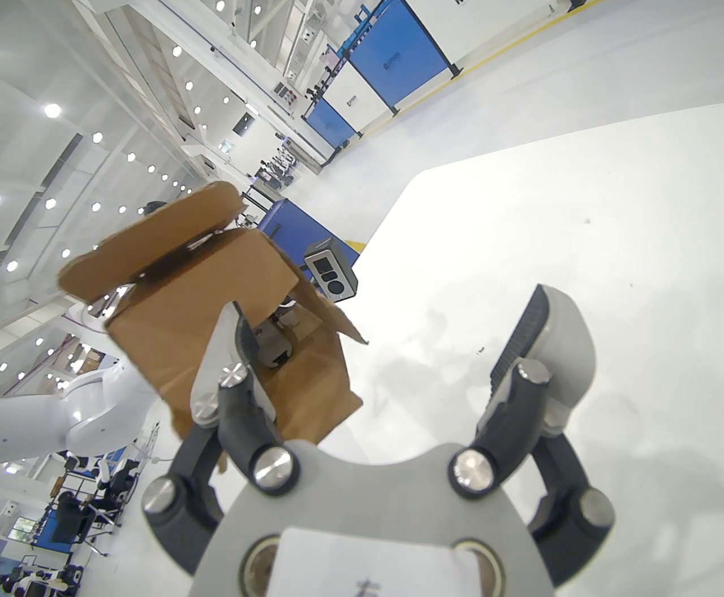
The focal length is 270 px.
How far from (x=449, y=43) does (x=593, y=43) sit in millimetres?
1793

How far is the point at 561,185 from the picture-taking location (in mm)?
387

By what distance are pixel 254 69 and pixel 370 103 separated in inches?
78.50

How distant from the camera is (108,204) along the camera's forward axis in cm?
485.1

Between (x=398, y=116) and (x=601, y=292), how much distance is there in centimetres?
432.8

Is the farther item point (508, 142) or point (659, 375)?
point (508, 142)

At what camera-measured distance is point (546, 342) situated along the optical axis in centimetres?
7.8

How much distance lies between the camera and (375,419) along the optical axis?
1.296ft

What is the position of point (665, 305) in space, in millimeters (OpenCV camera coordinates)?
(264, 19, 231)

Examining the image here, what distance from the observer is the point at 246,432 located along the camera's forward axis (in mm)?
66

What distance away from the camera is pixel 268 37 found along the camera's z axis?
4.787 metres

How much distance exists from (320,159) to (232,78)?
1859 millimetres

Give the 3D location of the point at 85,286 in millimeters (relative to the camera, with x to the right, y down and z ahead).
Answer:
(-111, 1, 95)

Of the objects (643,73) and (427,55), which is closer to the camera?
(643,73)

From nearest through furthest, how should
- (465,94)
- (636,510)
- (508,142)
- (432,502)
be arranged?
(432,502), (636,510), (508,142), (465,94)

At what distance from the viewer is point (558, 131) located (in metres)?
1.417

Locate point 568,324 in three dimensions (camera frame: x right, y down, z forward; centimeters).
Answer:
(5.8, 1.2, 7.8)

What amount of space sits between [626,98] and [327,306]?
1851 mm

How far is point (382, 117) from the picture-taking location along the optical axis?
14.333 ft

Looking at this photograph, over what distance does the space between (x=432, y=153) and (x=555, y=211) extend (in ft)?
7.459

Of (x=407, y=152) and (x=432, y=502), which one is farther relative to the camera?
(x=407, y=152)

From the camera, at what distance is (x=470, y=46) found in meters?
2.809

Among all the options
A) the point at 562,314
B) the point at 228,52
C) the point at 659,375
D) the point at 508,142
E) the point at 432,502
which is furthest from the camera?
the point at 228,52
